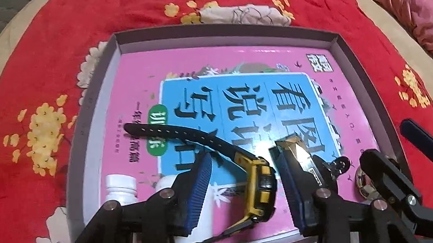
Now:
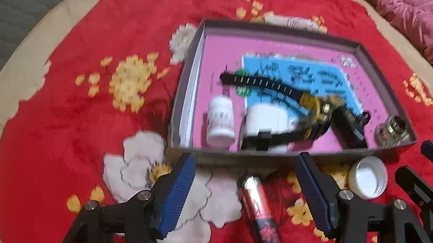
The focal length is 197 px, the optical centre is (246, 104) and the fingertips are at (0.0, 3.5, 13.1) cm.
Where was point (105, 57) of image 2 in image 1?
[21, 110]
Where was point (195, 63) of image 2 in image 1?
[100, 104]
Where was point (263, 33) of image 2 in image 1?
[196, 40]
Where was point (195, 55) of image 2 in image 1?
[100, 92]
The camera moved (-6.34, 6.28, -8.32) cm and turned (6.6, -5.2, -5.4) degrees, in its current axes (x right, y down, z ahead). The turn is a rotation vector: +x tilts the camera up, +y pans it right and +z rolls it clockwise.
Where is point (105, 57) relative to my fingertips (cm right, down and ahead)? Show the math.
In image 1: (21, 110)
Lens distortion: large, but it mostly cancels out here
With the camera's turn undone = (21, 110) rotated by (-6.6, 5.2, 5.4) degrees = (57, 113)
Disparity in y = 113 - 57 = 56 px
Pixels from centre = 113 - 104 = 9 px
Depth = (focal length × move down - pixels from centre × move ahead) / disparity = (197 × 6.28 - 9 × (-8.32)) / 56 = (1237.16 - (-74.88)) / 56 = 1312.04 / 56 = 23.4 cm
Right of the camera ≈ -21.2 cm
Down from the camera ≈ -7.1 cm
Offset = (right, down, depth) - fingertips = (-21.2, -7.1, 23.4) - (0.0, 3.5, 13.1) = (-21.2, -10.6, 10.3) cm
Is that point where the fingertips would close? no
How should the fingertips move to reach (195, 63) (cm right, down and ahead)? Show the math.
In image 1: (100, 104)
Lens distortion: too large to triangulate
Estimated depth ≈ 24.7 cm
Right of the camera ≈ -6.7 cm
Down from the camera ≈ -5.4 cm
Offset = (right, down, depth) - fingertips = (-6.7, -5.4, 24.7) - (0.0, 3.5, 13.1) = (-6.7, -8.9, 11.6) cm
Is that point where the fingertips would close? no
